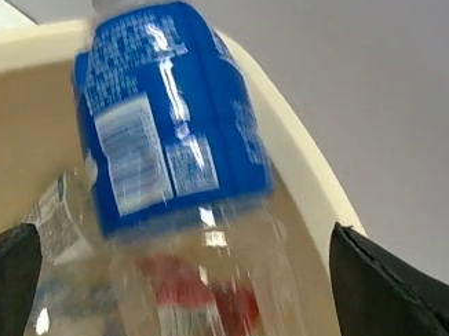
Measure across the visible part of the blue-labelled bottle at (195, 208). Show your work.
Actual size ≈ 5.6 cm
Endpoints: (102, 229), (272, 191)
Size in pixels = √((272 − 102)² + (229 − 191)²) = 174 px
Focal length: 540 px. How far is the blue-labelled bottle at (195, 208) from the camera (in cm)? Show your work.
Depth = focal length × actual size / size in pixels = 540 × 5.6 / 174 = 17.4 cm
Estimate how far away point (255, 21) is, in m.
0.392
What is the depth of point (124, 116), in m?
0.170
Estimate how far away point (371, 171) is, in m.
0.402
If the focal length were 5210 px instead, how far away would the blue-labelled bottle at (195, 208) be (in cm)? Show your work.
Depth = focal length × actual size / size in pixels = 5210 × 5.6 / 174 = 167.7 cm
